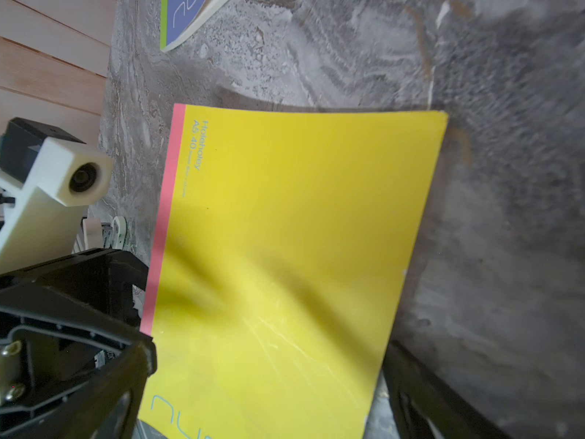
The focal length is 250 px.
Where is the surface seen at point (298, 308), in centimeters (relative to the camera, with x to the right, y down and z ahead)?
(0.2, 3.9, 11.7)

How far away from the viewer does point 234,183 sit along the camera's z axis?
136 millimetres

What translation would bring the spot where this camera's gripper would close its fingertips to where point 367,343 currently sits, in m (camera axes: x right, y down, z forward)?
(0.039, -0.003, 0.008)

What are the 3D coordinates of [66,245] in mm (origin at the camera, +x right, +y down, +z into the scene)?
(-150, 16, 148)

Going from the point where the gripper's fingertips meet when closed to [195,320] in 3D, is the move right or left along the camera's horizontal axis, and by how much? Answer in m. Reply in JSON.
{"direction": "left", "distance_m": 0.053}

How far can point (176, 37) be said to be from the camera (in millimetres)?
208

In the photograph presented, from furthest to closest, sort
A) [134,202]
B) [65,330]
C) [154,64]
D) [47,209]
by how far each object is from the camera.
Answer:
[134,202]
[154,64]
[47,209]
[65,330]

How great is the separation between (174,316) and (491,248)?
166mm

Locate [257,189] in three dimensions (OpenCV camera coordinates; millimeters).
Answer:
(-19, -15, 129)

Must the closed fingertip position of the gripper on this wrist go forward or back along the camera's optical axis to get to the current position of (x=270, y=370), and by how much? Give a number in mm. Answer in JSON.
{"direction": "forward", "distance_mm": 31}

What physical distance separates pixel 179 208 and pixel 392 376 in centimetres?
13.9

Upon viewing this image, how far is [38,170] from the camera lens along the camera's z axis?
114 millimetres

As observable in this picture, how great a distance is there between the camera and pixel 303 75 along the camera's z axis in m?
0.128

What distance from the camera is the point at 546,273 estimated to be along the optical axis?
0.257 ft

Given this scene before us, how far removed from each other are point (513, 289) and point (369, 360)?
0.053m

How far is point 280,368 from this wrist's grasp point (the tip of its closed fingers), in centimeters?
3.4

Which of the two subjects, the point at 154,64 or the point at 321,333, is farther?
the point at 154,64

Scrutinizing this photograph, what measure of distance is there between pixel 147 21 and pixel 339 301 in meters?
0.327

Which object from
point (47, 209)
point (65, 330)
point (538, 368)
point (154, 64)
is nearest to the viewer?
point (538, 368)

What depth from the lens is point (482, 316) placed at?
0.284 ft

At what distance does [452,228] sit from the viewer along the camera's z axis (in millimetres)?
91

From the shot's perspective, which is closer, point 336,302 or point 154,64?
point 336,302

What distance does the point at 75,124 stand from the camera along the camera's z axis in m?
0.409

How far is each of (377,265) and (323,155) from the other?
49 mm

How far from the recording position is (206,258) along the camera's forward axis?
14.5 centimetres

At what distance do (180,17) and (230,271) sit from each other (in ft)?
0.708
